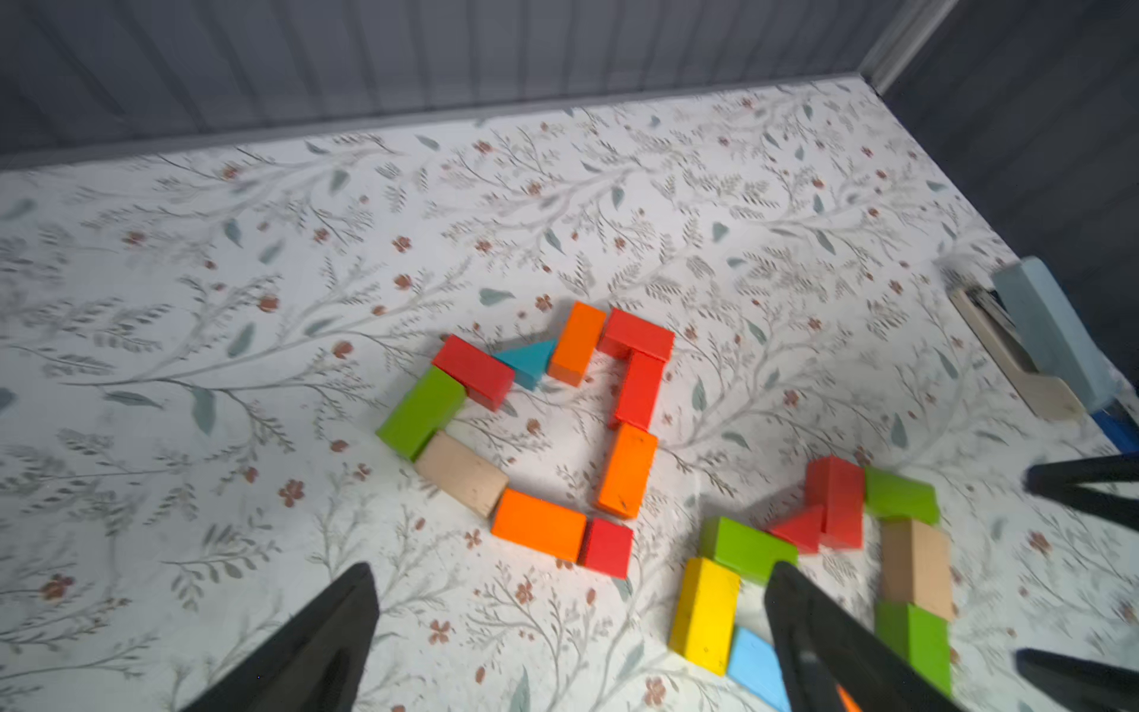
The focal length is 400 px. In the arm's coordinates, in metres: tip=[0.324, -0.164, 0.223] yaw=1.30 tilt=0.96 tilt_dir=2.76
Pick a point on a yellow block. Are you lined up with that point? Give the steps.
Yellow block: at (702, 624)
Going straight down, the gripper lands at: (523, 579)
Error right in the image ≈ 0.116 m
Error up in the image ≈ -0.025 m
Image right, in the arm's axes = (cos(yaw), sin(yaw)) = (cos(1.30), sin(1.30)) = (0.267, 0.964)
Image up, in the arm's axes = (-sin(yaw), cos(yaw)) = (-0.964, 0.267)
Move = error right × image right + error up × image up = 0.116 × (0.267, 0.964) + (-0.025) × (-0.964, 0.267) = (0.055, 0.105) m
Goal = tip + move = (0.324, -0.164) + (0.055, 0.105) = (0.379, -0.059) m
Distance to move = √(0.055² + 0.105²) = 0.119 m
Lined up (within 0.02 m)? 0.119 ≥ 0.02, so no
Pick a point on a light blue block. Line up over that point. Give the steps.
Light blue block: at (753, 663)
Going straight down, the gripper lands at: (523, 579)
Error right in the image ≈ 0.147 m
Error up in the image ≈ -0.045 m
Image right, in the arm's axes = (cos(yaw), sin(yaw)) = (cos(1.30), sin(1.30)) = (0.267, 0.964)
Image up, in the arm's axes = (-sin(yaw), cos(yaw)) = (-0.964, 0.267)
Move = error right × image right + error up × image up = 0.147 × (0.267, 0.964) + (-0.045) × (-0.964, 0.267) = (0.083, 0.130) m
Goal = tip + move = (0.324, -0.164) + (0.083, 0.130) = (0.407, -0.034) m
Distance to move = √(0.083² + 0.130²) = 0.154 m
Lined up before moving (within 0.02 m)? 0.154 ≥ 0.02, so no
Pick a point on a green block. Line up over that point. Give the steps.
Green block: at (429, 406)
Going straight down, the gripper lands at: (523, 579)
Error right in the image ≈ -0.073 m
Error up in the image ≈ 0.102 m
Image right, in the arm's axes = (cos(yaw), sin(yaw)) = (cos(1.30), sin(1.30)) = (0.267, 0.964)
Image up, in the arm's axes = (-sin(yaw), cos(yaw)) = (-0.964, 0.267)
Move = error right × image right + error up × image up = -0.073 × (0.267, 0.964) + 0.102 × (-0.964, 0.267) = (-0.118, -0.043) m
Goal = tip + move = (0.324, -0.164) + (-0.118, -0.043) = (0.206, -0.207) m
Distance to move = √((-0.118)² + (-0.043)²) = 0.126 m
Lined up before moving (within 0.02 m)? 0.126 ≥ 0.02, so no
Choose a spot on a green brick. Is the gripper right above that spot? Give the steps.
Green brick: at (899, 498)
Going straight down, the gripper lands at: (523, 579)
Error right in the image ≈ 0.293 m
Error up in the image ≈ 0.052 m
Image right, in the arm's axes = (cos(yaw), sin(yaw)) = (cos(1.30), sin(1.30)) = (0.267, 0.964)
Image up, in the arm's axes = (-sin(yaw), cos(yaw)) = (-0.964, 0.267)
Move = error right × image right + error up × image up = 0.293 × (0.267, 0.964) + 0.052 × (-0.964, 0.267) = (0.028, 0.296) m
Goal = tip + move = (0.324, -0.164) + (0.028, 0.296) = (0.352, 0.132) m
Distance to move = √(0.028² + 0.296²) = 0.297 m
Lined up (within 0.02 m)? 0.297 ≥ 0.02, so no
